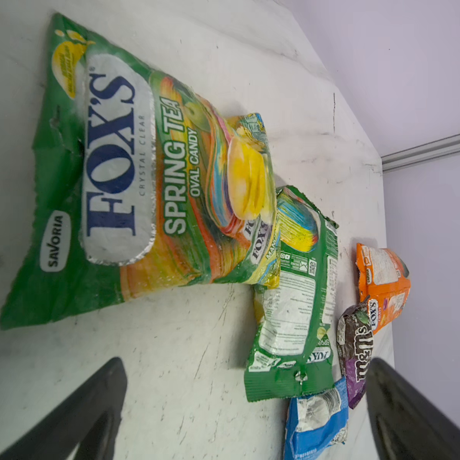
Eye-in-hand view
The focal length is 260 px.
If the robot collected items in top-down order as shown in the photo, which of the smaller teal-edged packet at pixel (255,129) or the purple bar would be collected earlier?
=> The smaller teal-edged packet.
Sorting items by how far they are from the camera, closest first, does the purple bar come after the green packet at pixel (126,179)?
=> Yes.
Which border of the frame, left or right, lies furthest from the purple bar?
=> Left.
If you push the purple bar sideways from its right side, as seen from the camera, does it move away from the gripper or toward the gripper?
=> Toward the gripper.
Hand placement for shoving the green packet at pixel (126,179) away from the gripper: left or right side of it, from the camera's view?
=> Right.
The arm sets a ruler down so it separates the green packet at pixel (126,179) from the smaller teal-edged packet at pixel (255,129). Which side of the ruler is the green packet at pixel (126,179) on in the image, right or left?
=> Left.
